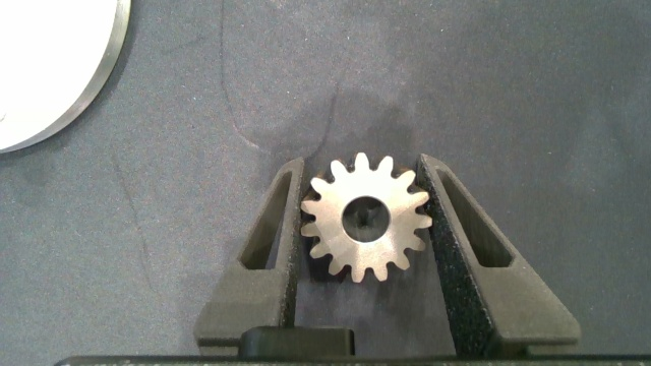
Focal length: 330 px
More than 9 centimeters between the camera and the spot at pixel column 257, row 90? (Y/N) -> Y
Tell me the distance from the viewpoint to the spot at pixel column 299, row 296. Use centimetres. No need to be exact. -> 13 centimeters
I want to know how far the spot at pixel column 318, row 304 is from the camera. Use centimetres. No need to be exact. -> 13 centimeters
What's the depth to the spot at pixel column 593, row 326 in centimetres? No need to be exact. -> 13 centimeters
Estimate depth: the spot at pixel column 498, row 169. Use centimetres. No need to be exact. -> 12 centimeters
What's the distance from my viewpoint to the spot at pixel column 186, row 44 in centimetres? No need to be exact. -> 12 centimeters
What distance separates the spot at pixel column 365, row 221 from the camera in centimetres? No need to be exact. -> 12 centimeters
